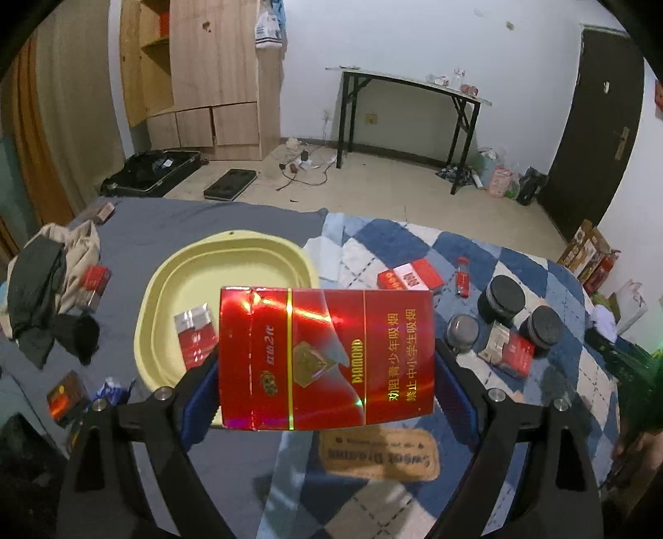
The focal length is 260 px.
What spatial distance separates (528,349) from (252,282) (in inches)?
16.55

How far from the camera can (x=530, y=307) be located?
1.094 feet

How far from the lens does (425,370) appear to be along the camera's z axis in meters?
0.092

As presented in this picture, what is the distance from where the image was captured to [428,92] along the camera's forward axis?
1381mm

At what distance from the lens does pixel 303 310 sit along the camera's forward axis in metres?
0.092

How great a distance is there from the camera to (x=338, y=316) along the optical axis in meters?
0.093

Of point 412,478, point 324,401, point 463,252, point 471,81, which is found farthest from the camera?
point 471,81

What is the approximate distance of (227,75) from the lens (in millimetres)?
1125

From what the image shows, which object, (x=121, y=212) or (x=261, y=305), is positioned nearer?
(x=261, y=305)

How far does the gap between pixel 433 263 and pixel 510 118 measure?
1.934m

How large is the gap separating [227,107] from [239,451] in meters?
1.797

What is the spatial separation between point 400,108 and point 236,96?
1.149m

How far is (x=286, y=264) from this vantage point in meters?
0.363

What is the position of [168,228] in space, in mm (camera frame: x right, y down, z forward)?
(-314, -91, 428)

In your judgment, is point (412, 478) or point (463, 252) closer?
point (412, 478)

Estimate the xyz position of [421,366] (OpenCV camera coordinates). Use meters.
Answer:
(0.038, 0.037, 0.092)

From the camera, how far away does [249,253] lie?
37.5 cm

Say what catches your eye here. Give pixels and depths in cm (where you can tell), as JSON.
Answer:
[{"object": "small red bottle", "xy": [463, 277], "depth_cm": 36.8}, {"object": "yellow tray", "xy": [166, 286], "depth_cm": 32.5}, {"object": "clear round-lidded container", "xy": [462, 332]}, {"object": "grey sheet", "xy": [207, 220], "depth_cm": 44.5}, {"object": "red Diamond cigarette pack", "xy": [325, 359], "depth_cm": 8.9}, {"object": "opened red-and-white pack", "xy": [508, 350], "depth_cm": 27.1}]
